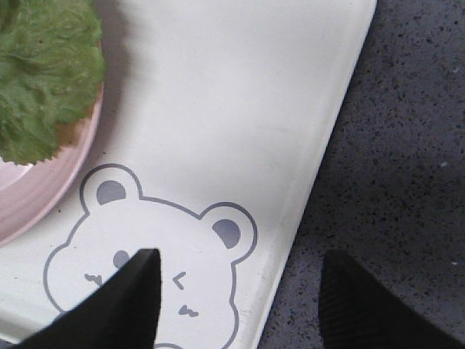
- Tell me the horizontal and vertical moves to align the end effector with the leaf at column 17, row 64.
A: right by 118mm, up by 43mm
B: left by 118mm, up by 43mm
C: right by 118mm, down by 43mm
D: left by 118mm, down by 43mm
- B: left by 118mm, up by 43mm
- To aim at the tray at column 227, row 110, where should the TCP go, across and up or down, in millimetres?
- Left by 8mm, up by 18mm.
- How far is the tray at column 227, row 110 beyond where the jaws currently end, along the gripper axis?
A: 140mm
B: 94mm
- A: 140mm
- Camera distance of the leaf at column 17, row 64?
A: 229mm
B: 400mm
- A: 229mm
